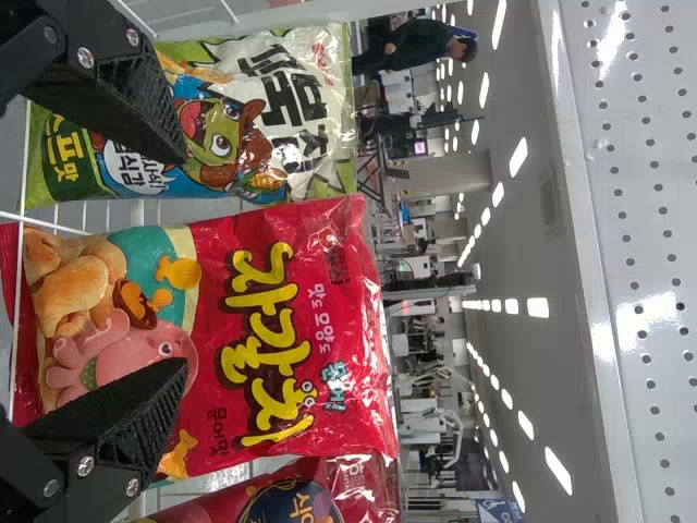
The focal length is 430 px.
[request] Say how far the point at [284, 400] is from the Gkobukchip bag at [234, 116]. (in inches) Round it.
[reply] Approximately 7 inches.
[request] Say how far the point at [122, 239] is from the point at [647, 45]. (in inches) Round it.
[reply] Approximately 15 inches.
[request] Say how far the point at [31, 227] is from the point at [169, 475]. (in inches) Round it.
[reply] Approximately 7 inches.
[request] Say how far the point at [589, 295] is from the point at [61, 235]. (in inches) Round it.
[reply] Approximately 14 inches.
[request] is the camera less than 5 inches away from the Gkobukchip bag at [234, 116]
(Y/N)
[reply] N
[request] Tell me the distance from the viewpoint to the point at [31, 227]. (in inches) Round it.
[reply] The point at [31, 227] sits about 11 inches away.
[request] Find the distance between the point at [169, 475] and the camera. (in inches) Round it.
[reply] Depth: 9 inches.
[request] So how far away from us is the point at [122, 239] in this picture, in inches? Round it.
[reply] It's 10 inches away.
